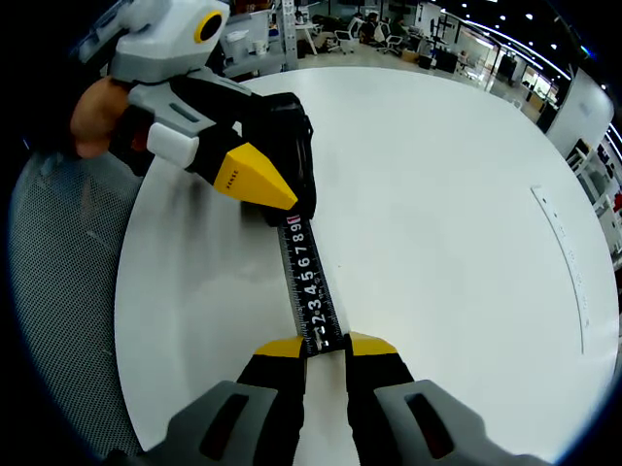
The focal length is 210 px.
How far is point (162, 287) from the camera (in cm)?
14.4
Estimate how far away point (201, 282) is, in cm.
14.6
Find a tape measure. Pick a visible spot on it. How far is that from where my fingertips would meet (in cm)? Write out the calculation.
Where the fingertips would meet: at (324, 333), depth ≈ 12.5 cm
Tape measure: at (309, 295), depth ≈ 12.4 cm
Forward = object depth - fingertip depth = 12.4 - 12.5 = -0.1 cm
Right of the fingertips ≈ -0.9 cm
Down from the fingertips ≈ -2.7 cm
Total distance = sqrt(forward^2 + right^2 + down^2) = sqrt((-0.1)^2 + (-0.9)^2 + (-2.7)^2) = 2.8 cm
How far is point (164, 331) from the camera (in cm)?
12.5
